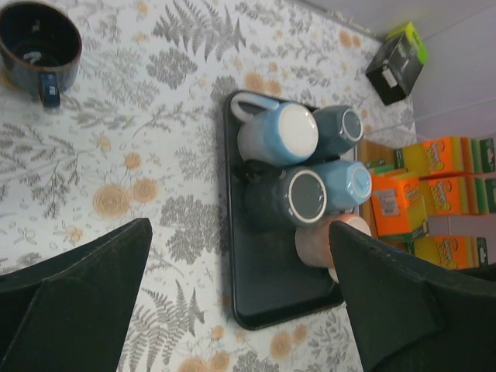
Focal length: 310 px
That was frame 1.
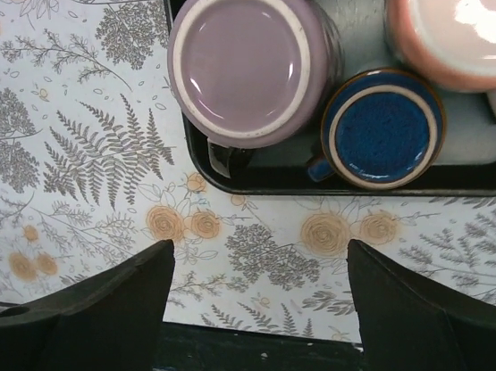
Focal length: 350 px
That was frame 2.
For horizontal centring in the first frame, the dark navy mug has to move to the right.
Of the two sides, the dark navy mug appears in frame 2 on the right.
